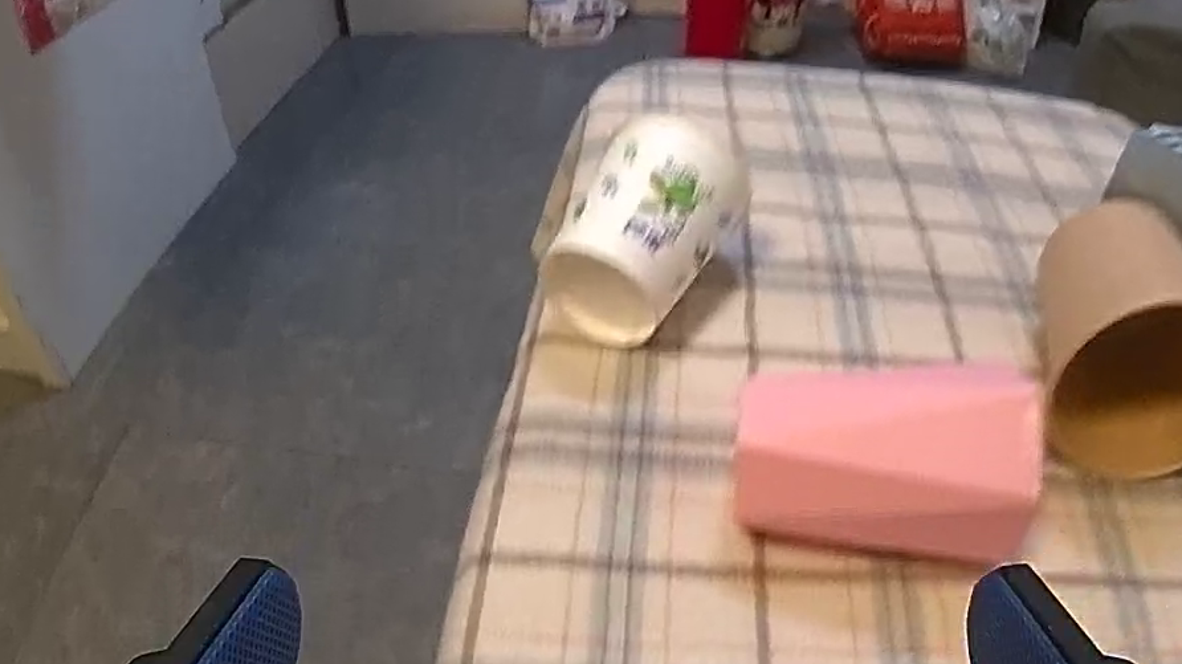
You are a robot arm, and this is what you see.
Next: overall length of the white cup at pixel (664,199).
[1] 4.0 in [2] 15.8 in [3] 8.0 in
[1] 4.0 in
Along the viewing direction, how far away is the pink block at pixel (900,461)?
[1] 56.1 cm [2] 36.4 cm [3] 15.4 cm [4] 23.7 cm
[4] 23.7 cm
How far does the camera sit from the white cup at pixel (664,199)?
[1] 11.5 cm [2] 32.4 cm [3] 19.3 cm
[2] 32.4 cm
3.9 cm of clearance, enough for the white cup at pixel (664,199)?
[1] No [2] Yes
[1] No
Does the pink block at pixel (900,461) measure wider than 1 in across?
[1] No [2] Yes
[2] Yes
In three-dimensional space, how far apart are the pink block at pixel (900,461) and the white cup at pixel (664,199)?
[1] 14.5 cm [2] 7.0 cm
[1] 14.5 cm
